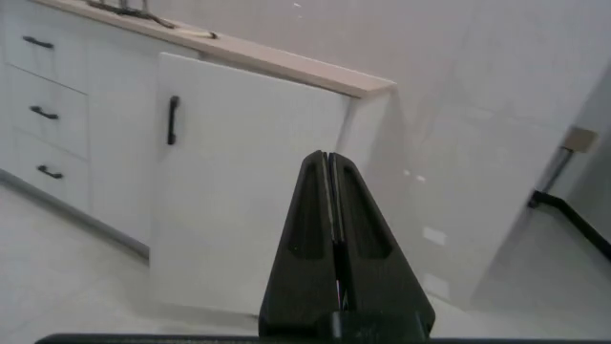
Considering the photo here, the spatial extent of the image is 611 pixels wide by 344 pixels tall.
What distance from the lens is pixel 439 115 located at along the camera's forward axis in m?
1.115

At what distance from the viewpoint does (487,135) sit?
107.1cm

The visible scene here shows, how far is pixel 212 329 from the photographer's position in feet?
3.063

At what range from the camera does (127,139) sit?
922mm

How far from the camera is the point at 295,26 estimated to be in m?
1.234

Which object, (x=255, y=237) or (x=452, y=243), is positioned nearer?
(x=255, y=237)

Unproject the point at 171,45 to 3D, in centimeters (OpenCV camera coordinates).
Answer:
(-32.6, -31.4, 76.4)

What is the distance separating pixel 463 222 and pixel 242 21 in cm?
121.2

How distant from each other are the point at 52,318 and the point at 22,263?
0.948 ft

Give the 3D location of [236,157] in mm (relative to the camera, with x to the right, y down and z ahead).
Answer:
(-169, -38, 784)

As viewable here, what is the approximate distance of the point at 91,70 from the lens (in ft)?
2.992

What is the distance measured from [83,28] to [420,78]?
1.077 m

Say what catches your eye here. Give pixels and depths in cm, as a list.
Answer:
- cabinet door (247,182): 78.9 cm

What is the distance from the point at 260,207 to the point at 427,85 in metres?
0.751

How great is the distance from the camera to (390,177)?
1.241 metres

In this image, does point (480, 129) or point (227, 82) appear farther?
point (480, 129)

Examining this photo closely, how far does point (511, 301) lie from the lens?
1391 mm
